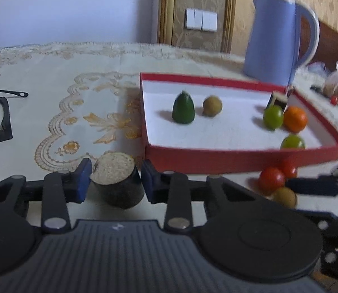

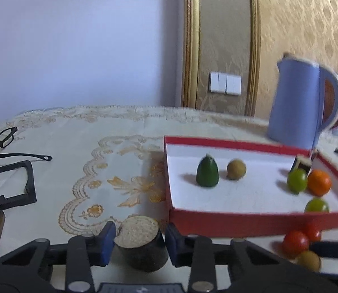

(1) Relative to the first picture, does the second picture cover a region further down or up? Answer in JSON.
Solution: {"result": "up"}
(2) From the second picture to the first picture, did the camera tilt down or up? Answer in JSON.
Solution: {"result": "down"}
